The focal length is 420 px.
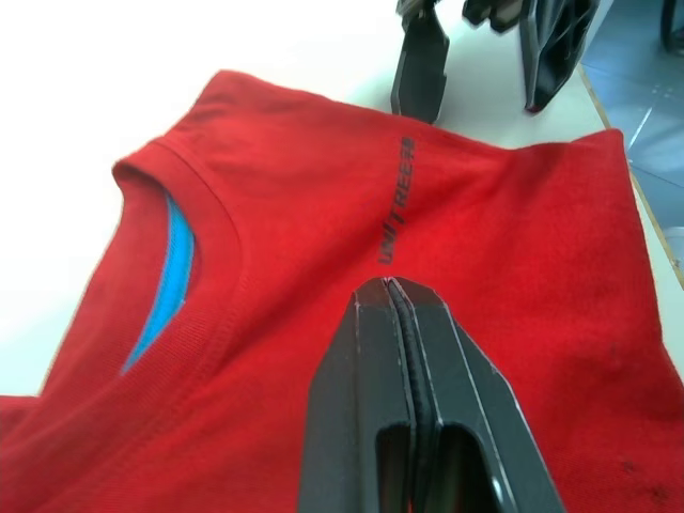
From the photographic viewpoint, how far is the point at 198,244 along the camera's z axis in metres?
0.163

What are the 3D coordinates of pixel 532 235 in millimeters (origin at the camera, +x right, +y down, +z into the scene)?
(70, -7, 152)

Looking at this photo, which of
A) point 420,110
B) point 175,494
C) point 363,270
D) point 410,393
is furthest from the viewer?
point 420,110

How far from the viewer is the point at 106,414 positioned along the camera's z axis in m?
0.124

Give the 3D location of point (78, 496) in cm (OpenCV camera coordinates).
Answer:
(-7.5, 6.9, 11.9)

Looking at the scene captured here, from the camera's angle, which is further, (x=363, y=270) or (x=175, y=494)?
(x=363, y=270)

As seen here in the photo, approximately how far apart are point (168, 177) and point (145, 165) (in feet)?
0.045

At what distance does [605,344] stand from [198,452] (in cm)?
12.3

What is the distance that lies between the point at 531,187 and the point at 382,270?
0.230 feet

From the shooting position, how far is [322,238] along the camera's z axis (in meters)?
0.157

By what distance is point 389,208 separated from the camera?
0.167 m

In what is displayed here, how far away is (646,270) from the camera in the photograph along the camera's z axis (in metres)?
0.136

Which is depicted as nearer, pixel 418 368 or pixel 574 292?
pixel 418 368

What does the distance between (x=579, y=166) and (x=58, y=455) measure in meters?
0.205

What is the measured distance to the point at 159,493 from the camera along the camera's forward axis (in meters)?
0.116

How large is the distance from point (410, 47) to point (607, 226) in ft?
0.442

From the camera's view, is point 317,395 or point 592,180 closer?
point 317,395

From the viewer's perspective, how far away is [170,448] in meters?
0.123

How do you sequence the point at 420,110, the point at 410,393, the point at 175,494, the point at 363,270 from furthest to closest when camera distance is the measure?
the point at 420,110 → the point at 363,270 → the point at 175,494 → the point at 410,393

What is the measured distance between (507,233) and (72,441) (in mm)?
159

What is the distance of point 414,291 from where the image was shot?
8.0 cm

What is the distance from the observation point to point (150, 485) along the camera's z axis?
0.118 meters

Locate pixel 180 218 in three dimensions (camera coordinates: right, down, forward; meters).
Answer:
(-0.066, -0.015, 0.172)
